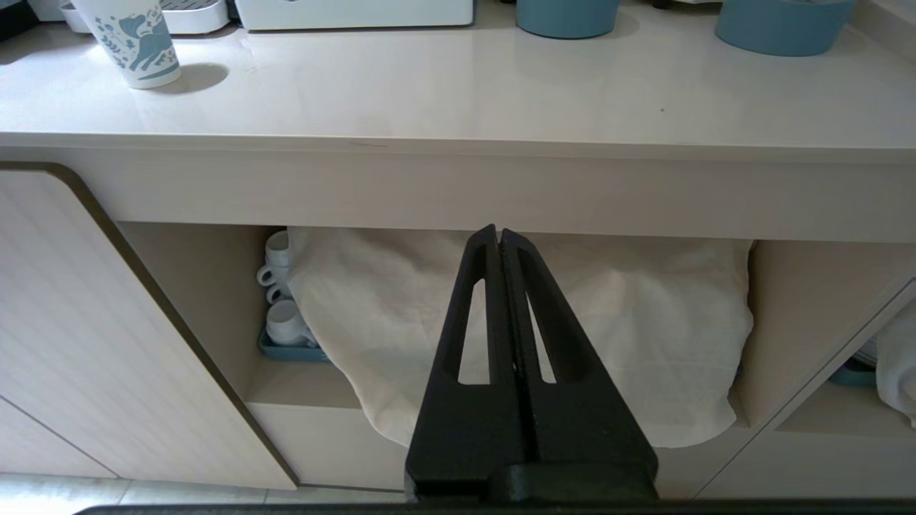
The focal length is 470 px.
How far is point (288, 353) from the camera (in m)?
0.792
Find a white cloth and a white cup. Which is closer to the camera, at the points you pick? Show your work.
White cloth: pixel (653, 288), depth ~ 65.4 cm
White cup: pixel (288, 330), depth ~ 77.2 cm
Compare the depths: 65.4 < 77.2
Answer: white cloth
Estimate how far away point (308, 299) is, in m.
0.726
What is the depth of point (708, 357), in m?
0.702
